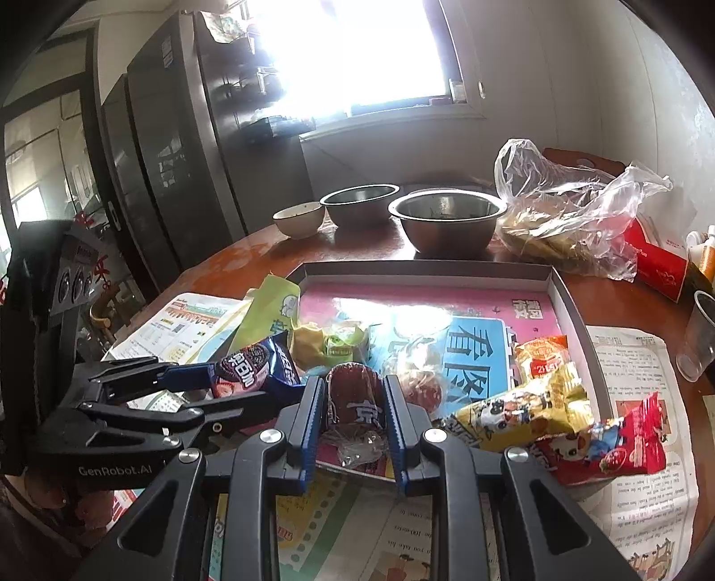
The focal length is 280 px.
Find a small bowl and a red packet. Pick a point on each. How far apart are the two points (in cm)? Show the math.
Small bowl: pixel (301, 221), depth ~ 51.2 cm
Red packet: pixel (562, 452), depth ~ 8.6 cm
Gap across the image ~ 31.5 cm
Depth gap = 51.2 - 8.6 = 42.6 cm
Distance = sqrt(gap across the image**2 + depth gap**2) = sqrt(31.5**2 + 42.6**2) = 53.0 cm
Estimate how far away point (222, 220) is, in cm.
87.3
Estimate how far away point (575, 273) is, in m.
0.279
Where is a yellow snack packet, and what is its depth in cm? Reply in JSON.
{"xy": [547, 406], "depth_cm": 9.7}
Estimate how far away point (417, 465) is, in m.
0.071
